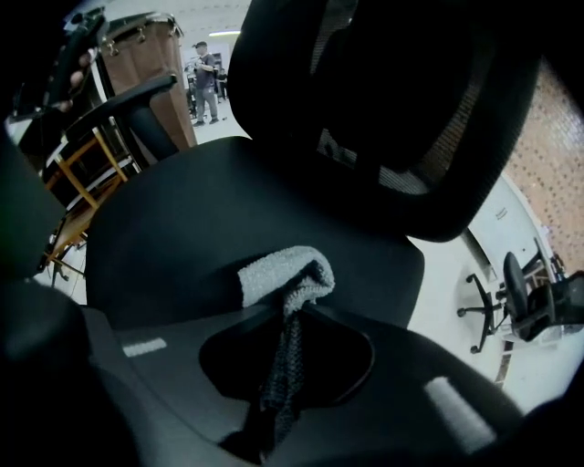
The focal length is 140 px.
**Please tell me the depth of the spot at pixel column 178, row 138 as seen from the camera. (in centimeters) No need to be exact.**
The spot at pixel column 178, row 138 sits about 48 centimeters away.

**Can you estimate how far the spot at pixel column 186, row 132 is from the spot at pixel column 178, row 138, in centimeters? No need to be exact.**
6 centimeters or so.

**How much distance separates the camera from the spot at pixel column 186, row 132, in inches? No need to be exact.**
Roughly 20 inches.

